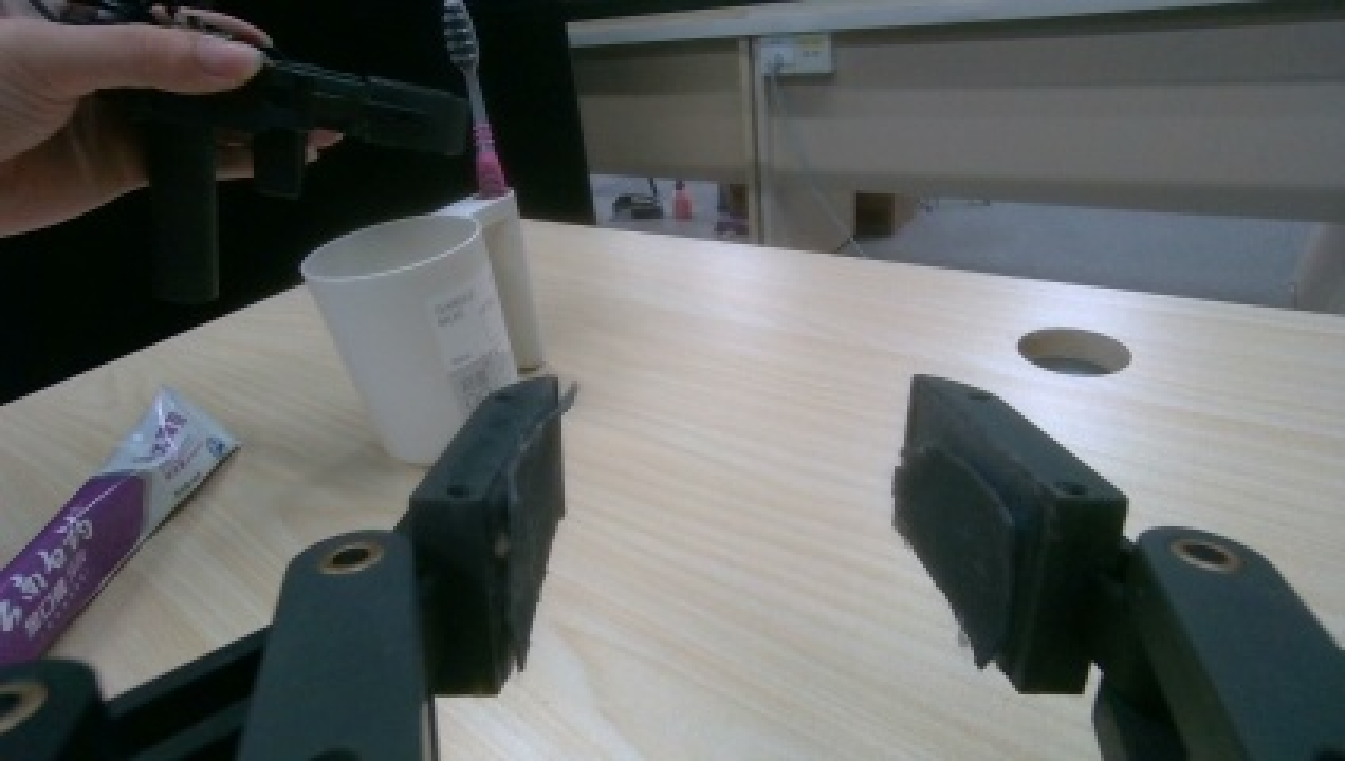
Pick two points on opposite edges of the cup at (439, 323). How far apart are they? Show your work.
Real size ~ 7.1 cm
Opposite edges: (346, 368), (495, 297)
Size in pixels = sqrt((495 - 346)**2 + (368 - 297)**2) = 165 px
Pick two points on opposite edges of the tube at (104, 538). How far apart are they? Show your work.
Real size ~ 3.2 cm
Opposite edges: (66, 505), (128, 560)
Size in pixels = sqrt((128 - 66)**2 + (560 - 505)**2) = 83 px
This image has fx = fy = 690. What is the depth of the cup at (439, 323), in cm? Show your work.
Depth = focal length * real size / size in pixels = 690 * 7.1 / 165 = 29.7 cm
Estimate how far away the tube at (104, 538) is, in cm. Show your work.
Depth = focal length * real size / size in pixels = 690 * 3.2 / 83 = 26.6 cm
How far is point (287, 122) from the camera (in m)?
0.26
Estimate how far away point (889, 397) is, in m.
0.33
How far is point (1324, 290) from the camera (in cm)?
133.9
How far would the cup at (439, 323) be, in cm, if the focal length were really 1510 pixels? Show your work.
Depth = focal length * real size / size in pixels = 1510 * 7.1 / 165 = 65.0 cm
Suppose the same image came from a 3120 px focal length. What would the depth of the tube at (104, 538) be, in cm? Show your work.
Depth = focal length * real size / size in pixels = 3120 * 3.2 / 83 = 120.3 cm
